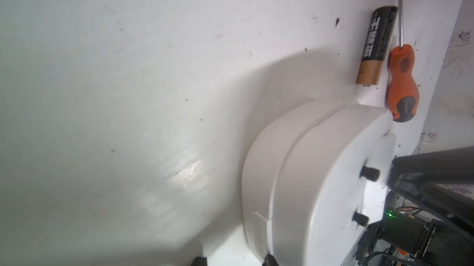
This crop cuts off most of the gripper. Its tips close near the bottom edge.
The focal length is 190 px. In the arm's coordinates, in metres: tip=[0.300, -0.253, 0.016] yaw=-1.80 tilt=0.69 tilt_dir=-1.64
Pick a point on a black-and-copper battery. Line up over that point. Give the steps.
Black-and-copper battery: at (383, 18)
Where the gripper would land: (222, 250)
Offset right in the picture ≈ 0.134 m
Offset up in the picture ≈ 0.116 m
Picture right, in the arm's axes = (cos(yaw), sin(yaw)) = (cos(-1.80), sin(-1.80)) = (-0.227, -0.974)
Picture up, in the arm's axes = (-sin(yaw), cos(yaw)) = (0.974, -0.227)
Move = offset right × picture right + offset up × picture up = 0.134 × (-0.227, -0.974) + 0.116 × (0.974, -0.227) = (0.083, -0.157) m
Target = tip + move = (0.300, -0.253) + (0.083, -0.157) = (0.383, -0.410) m
Length of the move = √(0.083² + (-0.157)²) = 0.178 m
Lined up before moving (within 0.02 m)? 0.178 ≥ 0.02, so no
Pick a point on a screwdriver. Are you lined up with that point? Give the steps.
Screwdriver: at (402, 101)
Where the gripper would land: (222, 250)
Offset right in the picture ≈ 0.225 m
Offset up in the picture ≈ 0.057 m
Picture right, in the arm's axes = (cos(yaw), sin(yaw)) = (cos(-1.80), sin(-1.80)) = (-0.227, -0.974)
Picture up, in the arm's axes = (-sin(yaw), cos(yaw)) = (0.974, -0.227)
Move = offset right × picture right + offset up × picture up = 0.225 × (-0.227, -0.974) + 0.057 × (0.974, -0.227) = (0.004, -0.232) m
Target = tip + move = (0.300, -0.253) + (0.004, -0.232) = (0.304, -0.485) m
Length of the move = √(0.004² + (-0.232)²) = 0.232 m
Lined up (within 0.02 m)? 0.232 ≥ 0.02, so no
